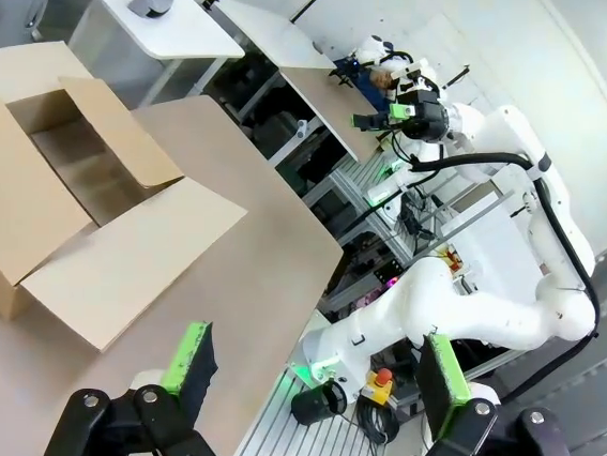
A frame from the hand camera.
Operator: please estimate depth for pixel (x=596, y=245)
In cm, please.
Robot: Somewhere near 290.3 cm.
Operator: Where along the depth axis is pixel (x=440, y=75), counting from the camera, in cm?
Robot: The depth is 290.9 cm.
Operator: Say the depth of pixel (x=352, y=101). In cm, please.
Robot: It's 222.8 cm away.
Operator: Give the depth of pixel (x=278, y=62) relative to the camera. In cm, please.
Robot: The depth is 172.2 cm.
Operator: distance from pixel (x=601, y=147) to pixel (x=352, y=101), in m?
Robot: It's about 2.303 m.
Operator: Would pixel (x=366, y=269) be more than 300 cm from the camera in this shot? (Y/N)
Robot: N
